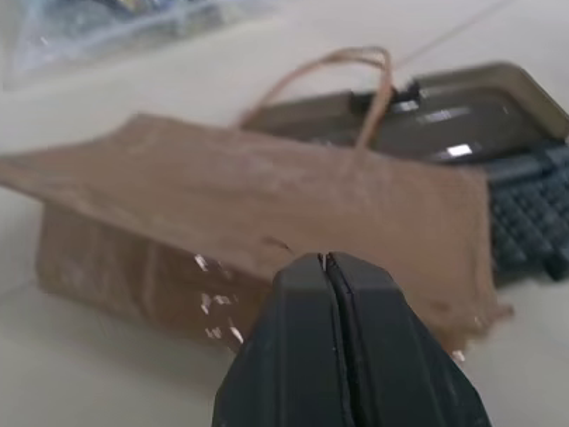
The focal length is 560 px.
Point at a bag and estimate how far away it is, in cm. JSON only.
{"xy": [155, 229], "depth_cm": 20.6}
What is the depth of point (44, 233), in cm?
26.1
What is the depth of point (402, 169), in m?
0.281
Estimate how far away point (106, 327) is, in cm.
25.2
